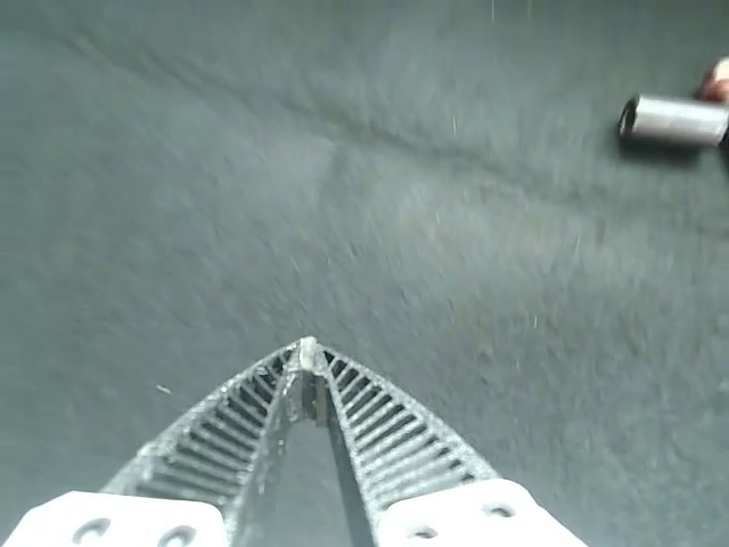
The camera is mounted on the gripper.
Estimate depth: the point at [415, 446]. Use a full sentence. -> The depth of the point at [415, 446] is 8.8 centimetres.
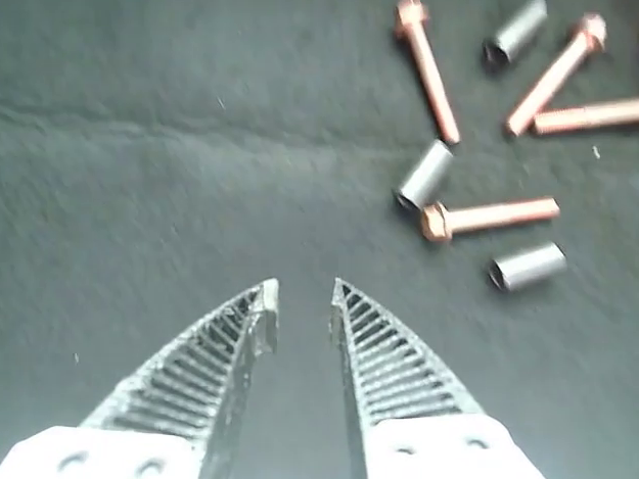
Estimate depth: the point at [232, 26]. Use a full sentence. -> The depth of the point at [232, 26] is 28.3 centimetres.
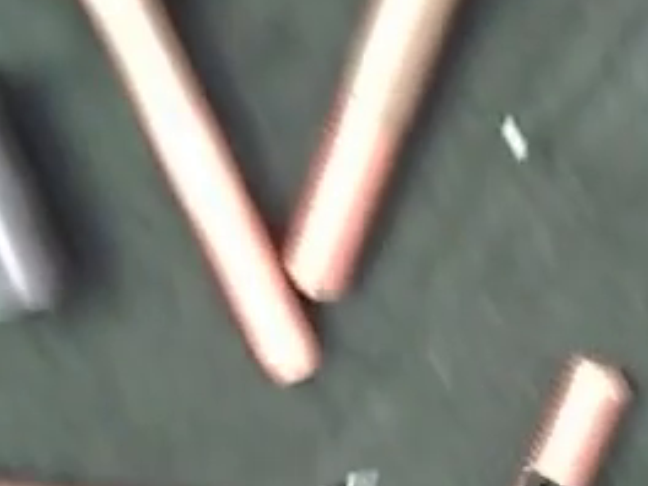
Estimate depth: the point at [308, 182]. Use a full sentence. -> The depth of the point at [308, 182] is 15.3 centimetres.
